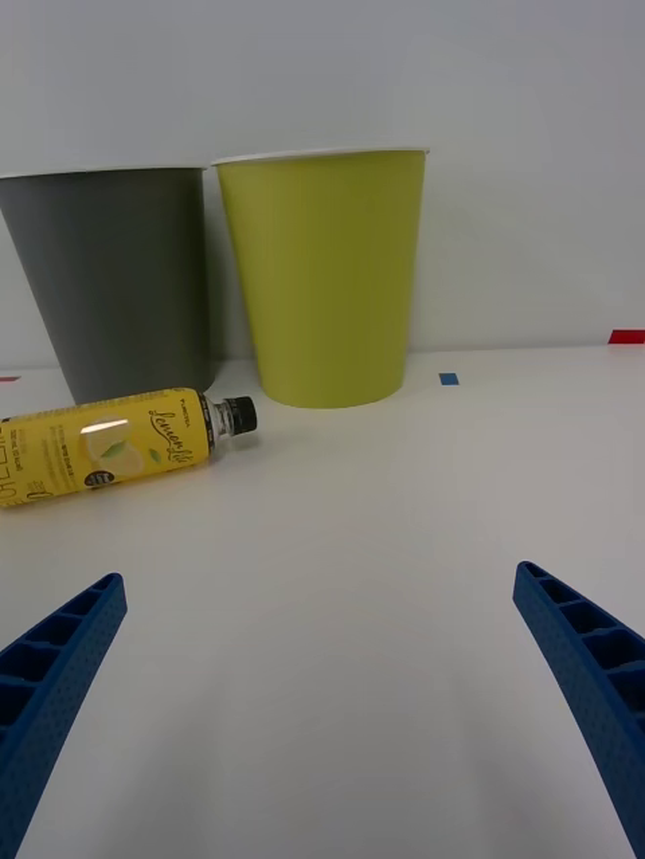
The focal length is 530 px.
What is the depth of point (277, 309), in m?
0.498
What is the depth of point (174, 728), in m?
0.225
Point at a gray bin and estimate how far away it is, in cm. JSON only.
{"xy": [113, 283], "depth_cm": 48.3}
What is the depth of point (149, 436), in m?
0.394
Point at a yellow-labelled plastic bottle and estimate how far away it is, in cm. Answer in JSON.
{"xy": [113, 443], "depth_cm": 38.5}
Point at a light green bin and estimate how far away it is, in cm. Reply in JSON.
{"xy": [324, 283], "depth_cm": 47.2}
